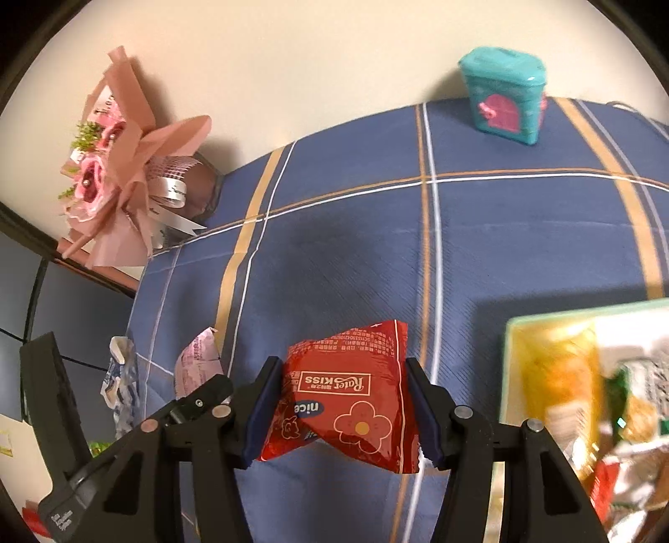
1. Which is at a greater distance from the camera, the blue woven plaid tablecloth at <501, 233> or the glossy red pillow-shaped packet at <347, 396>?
blue woven plaid tablecloth
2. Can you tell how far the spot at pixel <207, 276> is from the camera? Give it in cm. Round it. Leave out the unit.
32
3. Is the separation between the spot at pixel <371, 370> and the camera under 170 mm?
yes
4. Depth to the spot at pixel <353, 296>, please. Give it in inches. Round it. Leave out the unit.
8
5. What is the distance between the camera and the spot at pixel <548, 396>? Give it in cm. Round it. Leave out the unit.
9
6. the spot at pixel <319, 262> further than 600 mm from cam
no
